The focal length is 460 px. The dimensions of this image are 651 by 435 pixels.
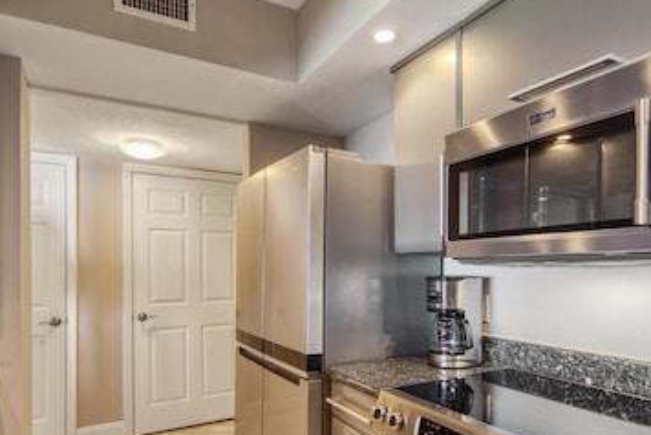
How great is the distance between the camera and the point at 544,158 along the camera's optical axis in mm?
1290

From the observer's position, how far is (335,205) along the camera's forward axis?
1842mm

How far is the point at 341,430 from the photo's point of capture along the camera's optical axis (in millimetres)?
1661

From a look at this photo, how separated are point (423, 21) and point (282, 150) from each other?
1354mm

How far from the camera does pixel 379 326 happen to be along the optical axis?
6.21 ft

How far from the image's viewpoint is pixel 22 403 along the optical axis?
1.89m

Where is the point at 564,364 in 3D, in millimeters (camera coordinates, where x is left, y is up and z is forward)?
(-837, -521, 1574)

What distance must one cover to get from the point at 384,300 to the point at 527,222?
76cm

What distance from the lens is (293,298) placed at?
1861mm

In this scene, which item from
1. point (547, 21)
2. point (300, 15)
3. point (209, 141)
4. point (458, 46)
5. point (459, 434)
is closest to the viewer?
point (459, 434)

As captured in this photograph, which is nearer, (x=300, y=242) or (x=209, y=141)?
(x=300, y=242)

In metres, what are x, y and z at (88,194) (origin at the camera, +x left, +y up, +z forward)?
(1.77, 0.15, 3.53)

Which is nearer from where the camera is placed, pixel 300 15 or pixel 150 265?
pixel 300 15

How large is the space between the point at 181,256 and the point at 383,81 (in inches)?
92.0

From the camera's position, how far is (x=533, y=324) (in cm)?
173

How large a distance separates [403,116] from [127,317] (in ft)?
8.86

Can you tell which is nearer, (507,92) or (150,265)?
(507,92)

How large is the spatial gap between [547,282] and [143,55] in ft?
5.96

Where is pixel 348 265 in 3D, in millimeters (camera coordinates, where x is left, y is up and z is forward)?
(-94, -203, 1851)

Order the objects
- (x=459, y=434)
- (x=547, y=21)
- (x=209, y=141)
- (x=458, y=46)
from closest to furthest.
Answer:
1. (x=459, y=434)
2. (x=547, y=21)
3. (x=458, y=46)
4. (x=209, y=141)

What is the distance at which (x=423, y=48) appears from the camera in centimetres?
191

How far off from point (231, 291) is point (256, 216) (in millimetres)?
1861

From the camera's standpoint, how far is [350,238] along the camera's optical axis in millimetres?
1866
